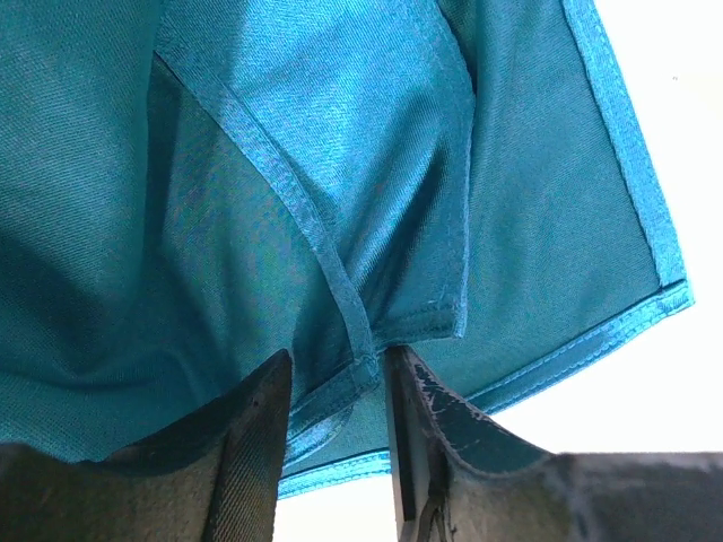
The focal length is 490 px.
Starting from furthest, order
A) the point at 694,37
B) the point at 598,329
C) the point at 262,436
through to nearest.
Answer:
the point at 598,329 → the point at 694,37 → the point at 262,436

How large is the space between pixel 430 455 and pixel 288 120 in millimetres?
94

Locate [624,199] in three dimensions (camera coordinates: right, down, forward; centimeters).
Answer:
(7.6, -2.1, 13.8)

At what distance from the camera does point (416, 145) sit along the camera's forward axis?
131 mm

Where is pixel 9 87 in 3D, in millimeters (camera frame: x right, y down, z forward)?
(-70, -37, 98)

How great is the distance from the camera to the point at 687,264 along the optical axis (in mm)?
145

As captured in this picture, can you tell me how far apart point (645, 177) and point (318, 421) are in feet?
0.407

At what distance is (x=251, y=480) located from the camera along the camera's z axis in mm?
93

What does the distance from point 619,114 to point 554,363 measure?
7.7 cm

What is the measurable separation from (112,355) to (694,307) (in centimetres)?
17.5

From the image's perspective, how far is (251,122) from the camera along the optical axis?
5.16 inches

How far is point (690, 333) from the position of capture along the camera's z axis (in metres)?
0.153

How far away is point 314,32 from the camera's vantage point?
0.404 ft

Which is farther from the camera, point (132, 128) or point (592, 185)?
point (592, 185)

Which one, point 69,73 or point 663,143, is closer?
point 69,73

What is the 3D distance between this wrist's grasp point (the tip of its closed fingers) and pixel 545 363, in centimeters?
6.4

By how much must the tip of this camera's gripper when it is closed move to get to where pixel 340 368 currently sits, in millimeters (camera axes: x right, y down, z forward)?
(-2, 4, 5)

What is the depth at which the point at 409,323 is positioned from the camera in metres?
0.145

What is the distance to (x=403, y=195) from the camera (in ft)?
0.444

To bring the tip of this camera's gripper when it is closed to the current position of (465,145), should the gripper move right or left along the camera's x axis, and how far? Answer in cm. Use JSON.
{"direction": "right", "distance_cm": 3.3}

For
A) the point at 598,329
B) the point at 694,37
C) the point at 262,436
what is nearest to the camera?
the point at 262,436

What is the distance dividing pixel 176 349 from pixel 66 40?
8.5 centimetres

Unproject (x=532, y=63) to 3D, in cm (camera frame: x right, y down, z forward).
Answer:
(4.6, -5.5, 12.8)

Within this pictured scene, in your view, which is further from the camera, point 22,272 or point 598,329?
point 598,329

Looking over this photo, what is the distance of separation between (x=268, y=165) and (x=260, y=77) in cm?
2.3

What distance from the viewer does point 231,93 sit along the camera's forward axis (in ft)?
0.420

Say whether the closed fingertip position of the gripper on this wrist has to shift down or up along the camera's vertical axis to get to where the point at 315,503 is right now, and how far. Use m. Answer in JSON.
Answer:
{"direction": "down", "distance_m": 0.060}
